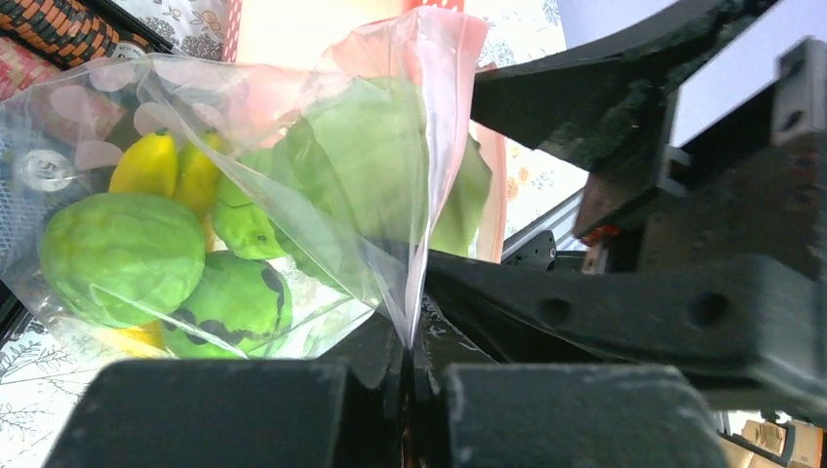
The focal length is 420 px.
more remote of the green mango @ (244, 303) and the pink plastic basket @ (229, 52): The pink plastic basket
